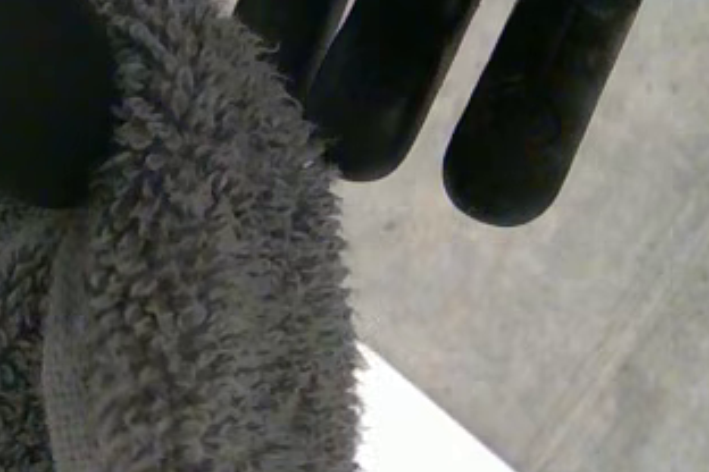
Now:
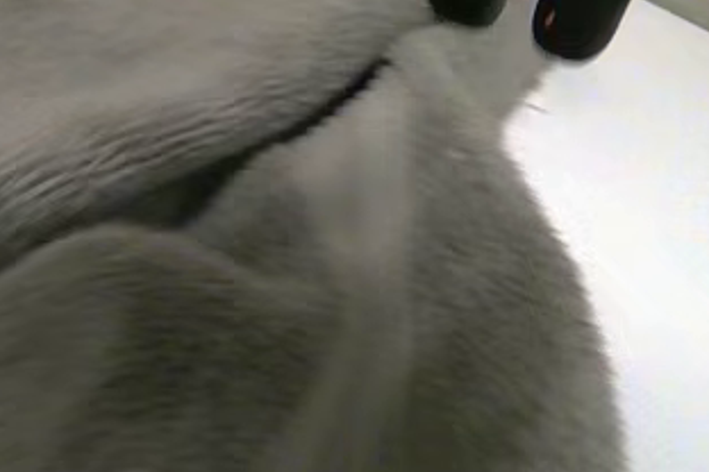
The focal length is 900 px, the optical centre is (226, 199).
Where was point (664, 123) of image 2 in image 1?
out of view
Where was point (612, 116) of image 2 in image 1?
out of view
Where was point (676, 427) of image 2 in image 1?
out of view
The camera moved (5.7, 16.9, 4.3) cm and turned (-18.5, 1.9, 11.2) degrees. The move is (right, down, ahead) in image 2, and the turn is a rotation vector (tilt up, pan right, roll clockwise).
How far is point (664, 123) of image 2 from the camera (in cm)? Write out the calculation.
Match in image 1: out of view, so can't triangulate
Depth ≈ 49.4 cm
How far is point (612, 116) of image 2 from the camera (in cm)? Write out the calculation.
Match in image 1: out of view, so can't triangulate
Depth ≈ 48.9 cm
